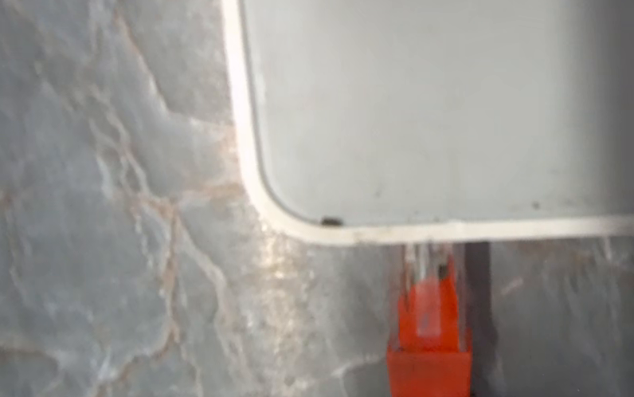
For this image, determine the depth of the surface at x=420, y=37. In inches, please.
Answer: 2.5
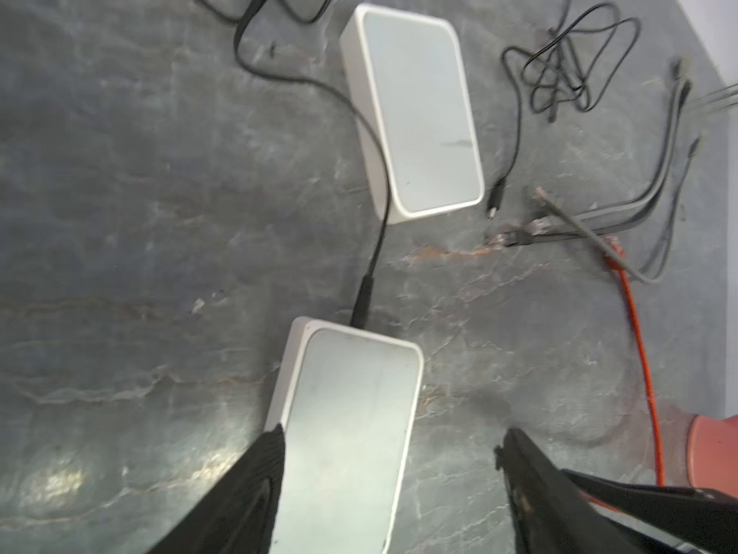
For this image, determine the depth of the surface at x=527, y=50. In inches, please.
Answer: 10.0
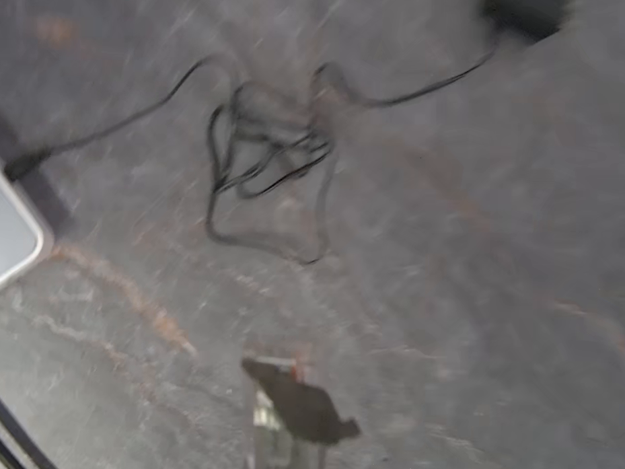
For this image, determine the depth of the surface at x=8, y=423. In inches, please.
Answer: 9.1
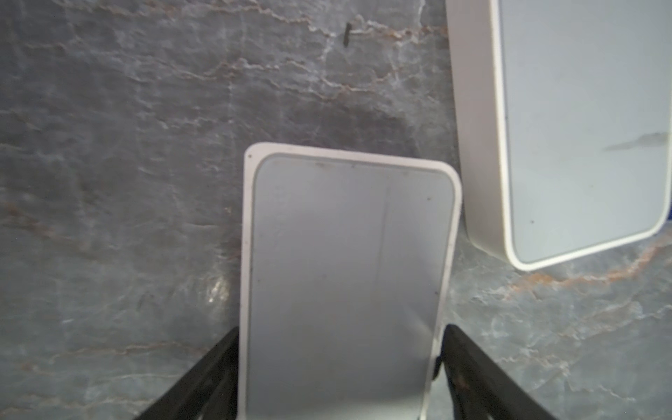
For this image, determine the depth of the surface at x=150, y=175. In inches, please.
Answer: 3.4
